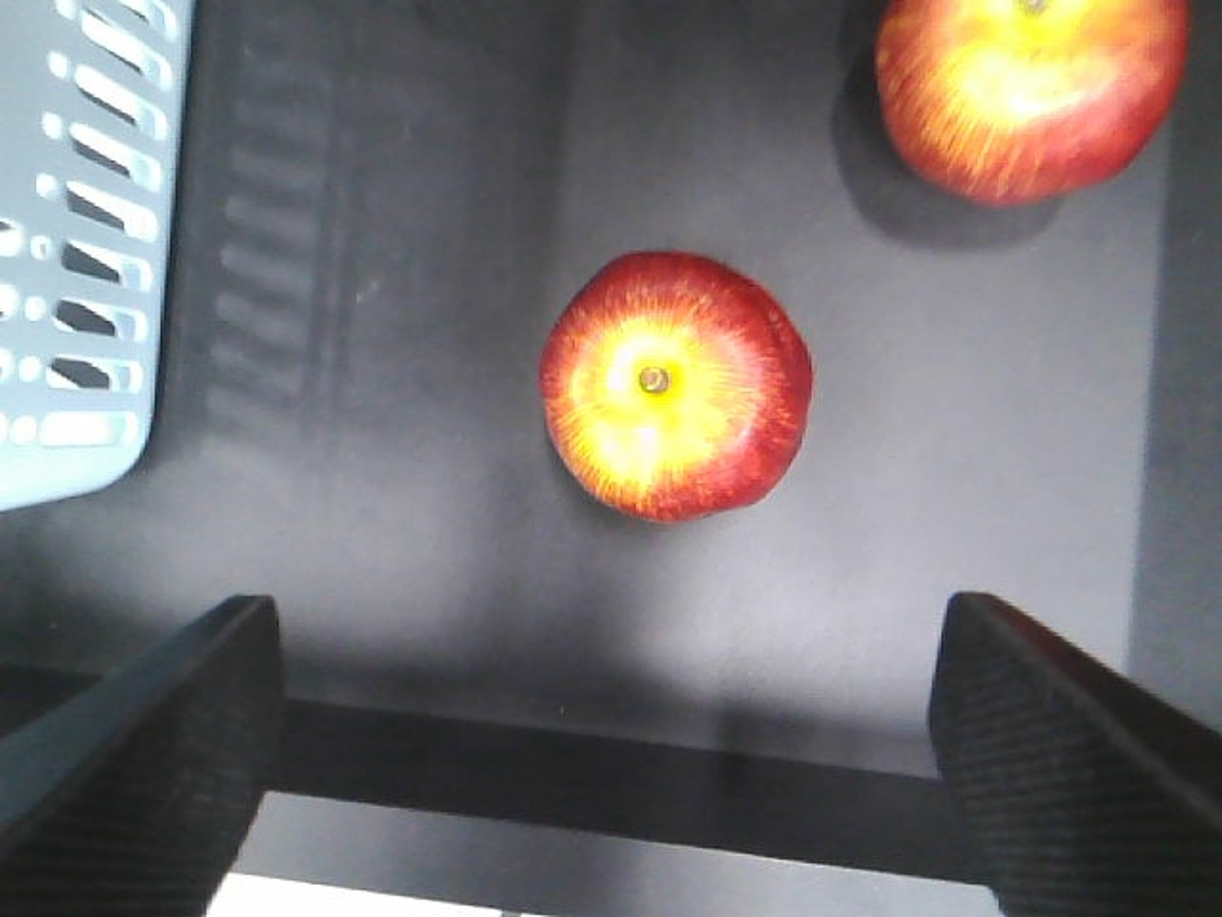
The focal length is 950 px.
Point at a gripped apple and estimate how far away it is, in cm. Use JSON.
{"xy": [676, 373], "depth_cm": 23.2}
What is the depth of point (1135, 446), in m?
0.299
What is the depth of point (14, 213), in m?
0.241
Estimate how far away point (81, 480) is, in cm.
29.8
